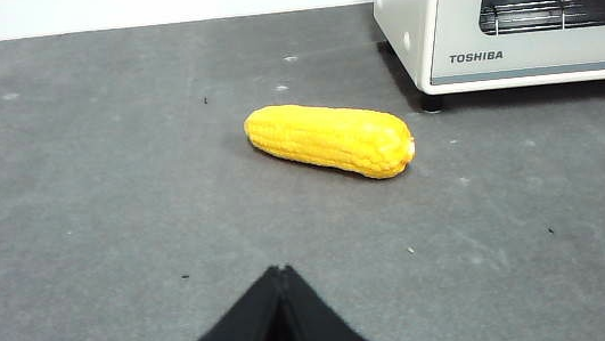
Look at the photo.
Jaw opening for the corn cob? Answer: roughly 4.2cm
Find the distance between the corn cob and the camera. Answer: roughly 35.7cm
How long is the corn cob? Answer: roughly 13.2cm
